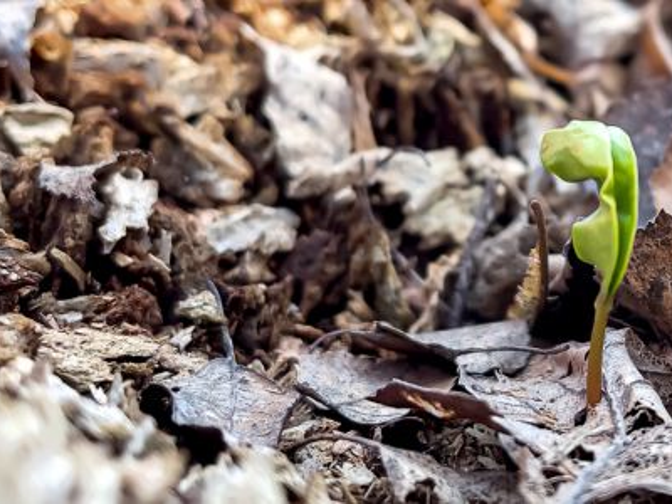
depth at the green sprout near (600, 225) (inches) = 7.7
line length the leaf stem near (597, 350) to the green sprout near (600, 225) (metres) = 0.018
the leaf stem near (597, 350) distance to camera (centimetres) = 20.6
